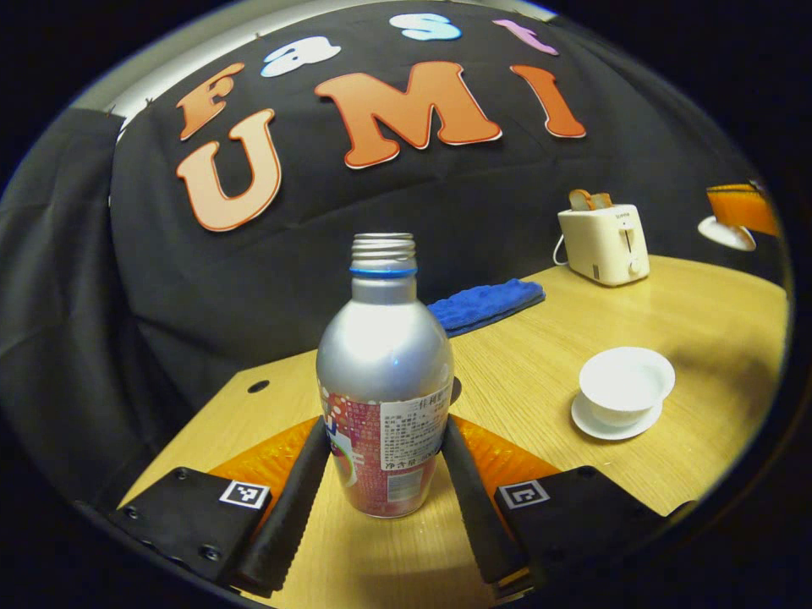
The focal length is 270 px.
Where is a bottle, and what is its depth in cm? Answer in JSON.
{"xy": [385, 366], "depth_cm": 9.6}
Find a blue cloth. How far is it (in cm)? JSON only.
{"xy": [483, 303], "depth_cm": 47.8}
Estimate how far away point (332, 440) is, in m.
0.118
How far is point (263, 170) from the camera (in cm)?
49.5
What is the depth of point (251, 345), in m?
0.632
